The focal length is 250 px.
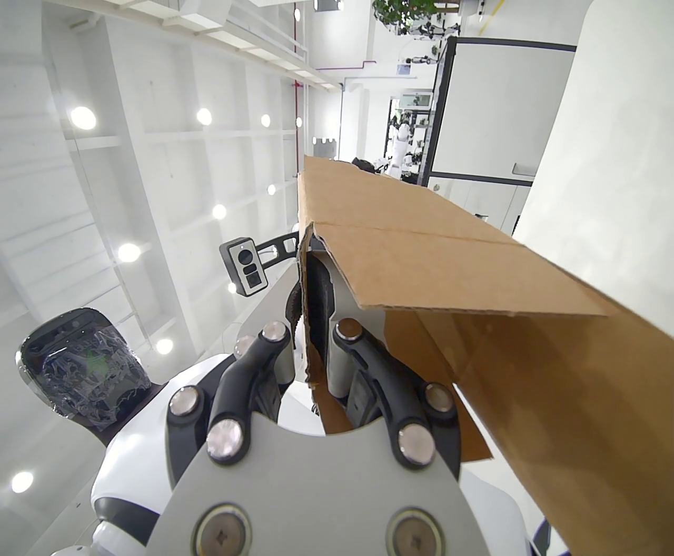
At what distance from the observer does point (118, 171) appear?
11.394 feet

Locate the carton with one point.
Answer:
(473, 294)

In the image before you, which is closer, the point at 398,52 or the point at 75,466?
the point at 75,466

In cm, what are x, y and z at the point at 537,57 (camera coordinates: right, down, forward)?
(56.6, -57.1, 59.6)

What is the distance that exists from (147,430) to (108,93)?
15.087 feet

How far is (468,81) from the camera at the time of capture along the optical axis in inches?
26.49

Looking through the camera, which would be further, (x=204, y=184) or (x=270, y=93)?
(x=270, y=93)

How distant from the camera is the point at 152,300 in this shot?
414.9 cm

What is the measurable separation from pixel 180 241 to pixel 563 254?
5016mm

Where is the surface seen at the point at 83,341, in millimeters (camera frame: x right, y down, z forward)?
(-410, 120, 413)

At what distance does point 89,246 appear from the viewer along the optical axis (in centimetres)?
296.0

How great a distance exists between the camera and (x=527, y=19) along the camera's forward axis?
6.876ft

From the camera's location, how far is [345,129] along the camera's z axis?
7331mm

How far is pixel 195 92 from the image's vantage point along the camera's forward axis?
4.335 meters

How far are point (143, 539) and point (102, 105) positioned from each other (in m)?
4.747

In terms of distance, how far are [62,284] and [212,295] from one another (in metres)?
2.674

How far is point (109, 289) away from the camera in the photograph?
3260 millimetres
